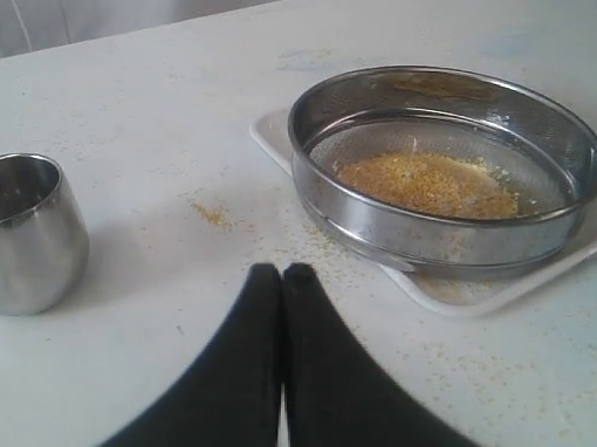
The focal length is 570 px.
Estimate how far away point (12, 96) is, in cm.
57.3
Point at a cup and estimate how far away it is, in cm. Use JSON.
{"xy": [8, 221], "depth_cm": 29.5}
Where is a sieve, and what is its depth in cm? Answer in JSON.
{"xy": [541, 153], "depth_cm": 41.9}
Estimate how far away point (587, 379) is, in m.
0.28
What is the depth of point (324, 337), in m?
0.09
